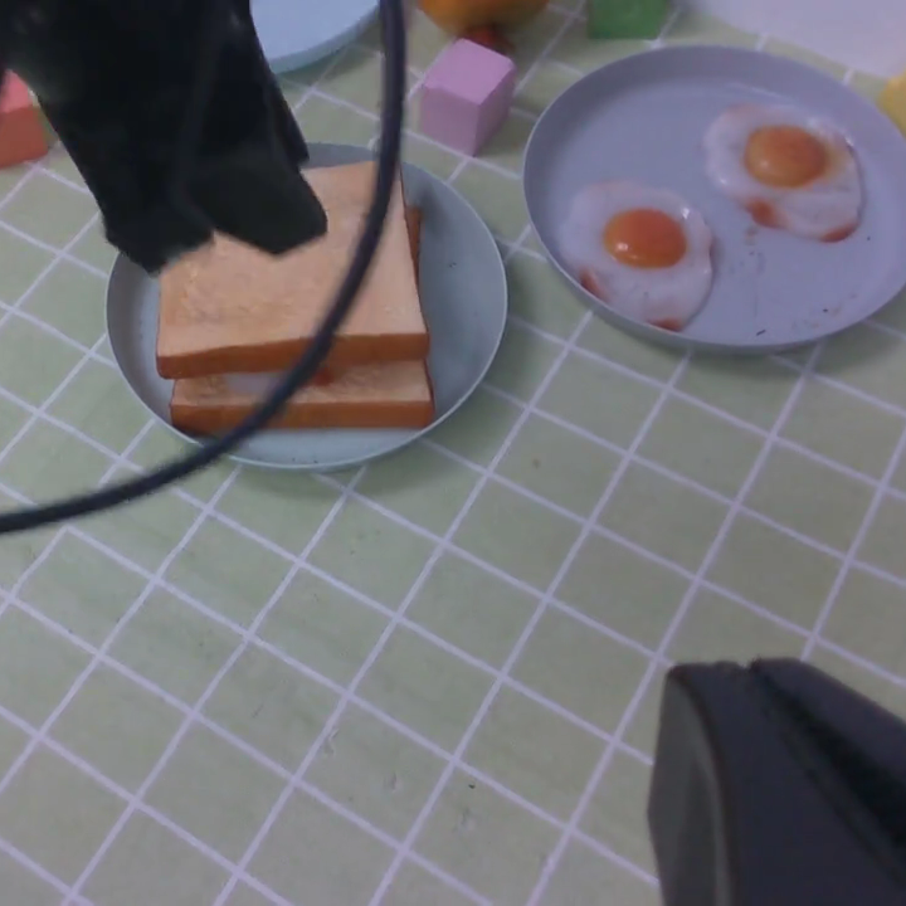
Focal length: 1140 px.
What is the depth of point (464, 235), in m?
0.55
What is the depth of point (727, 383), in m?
0.51
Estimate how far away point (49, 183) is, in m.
0.59
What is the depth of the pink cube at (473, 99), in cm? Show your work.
Physical size ≈ 4.9 cm
Endpoints: (423, 76), (508, 115)
Size in the image = √((508 - 423)² + (115 - 76)²) = 94 px
Distance = focal length · physical size / size in the image = 1140 · 4.9 / 94 = 59.4 cm
